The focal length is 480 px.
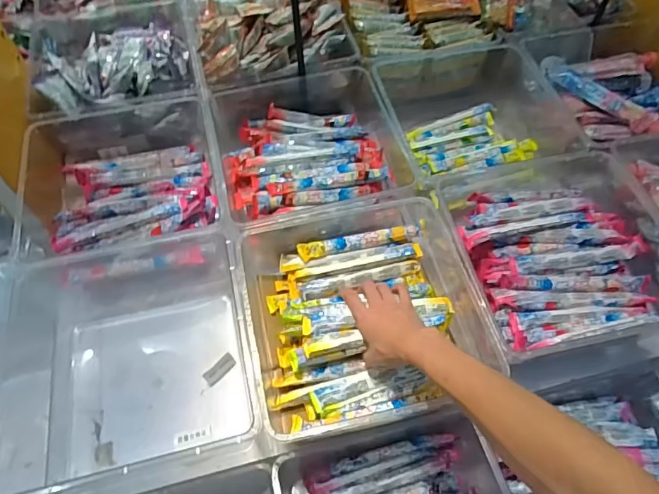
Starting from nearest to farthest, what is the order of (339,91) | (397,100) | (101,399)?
(101,399)
(339,91)
(397,100)

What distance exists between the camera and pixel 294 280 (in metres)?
0.75

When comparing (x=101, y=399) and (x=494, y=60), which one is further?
(x=494, y=60)

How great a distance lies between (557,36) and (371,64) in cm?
39.1

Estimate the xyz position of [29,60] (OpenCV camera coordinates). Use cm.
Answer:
(-60.8, -37.9, 97.6)

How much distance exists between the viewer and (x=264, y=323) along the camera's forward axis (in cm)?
72.4

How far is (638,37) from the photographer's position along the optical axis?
1004mm

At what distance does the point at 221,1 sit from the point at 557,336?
36.14 inches

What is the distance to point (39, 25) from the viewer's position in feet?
3.24

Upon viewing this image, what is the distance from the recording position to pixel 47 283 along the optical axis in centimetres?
75.4

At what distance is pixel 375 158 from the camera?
0.83m

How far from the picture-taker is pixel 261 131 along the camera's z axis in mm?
861

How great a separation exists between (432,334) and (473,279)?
0.14 metres

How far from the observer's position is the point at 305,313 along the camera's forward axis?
0.66 m

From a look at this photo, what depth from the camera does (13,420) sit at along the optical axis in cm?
80.5

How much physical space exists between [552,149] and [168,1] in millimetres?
844

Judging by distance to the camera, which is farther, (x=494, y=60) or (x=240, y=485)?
(x=494, y=60)

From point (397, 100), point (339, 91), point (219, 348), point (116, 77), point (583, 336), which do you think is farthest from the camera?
point (397, 100)

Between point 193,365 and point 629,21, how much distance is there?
3.599ft

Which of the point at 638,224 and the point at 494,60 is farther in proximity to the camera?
the point at 494,60

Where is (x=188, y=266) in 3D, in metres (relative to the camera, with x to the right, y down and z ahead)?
(-0.235, 0.032, 0.801)

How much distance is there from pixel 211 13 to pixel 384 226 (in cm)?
65.4

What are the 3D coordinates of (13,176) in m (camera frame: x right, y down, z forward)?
(-0.488, -0.109, 0.742)
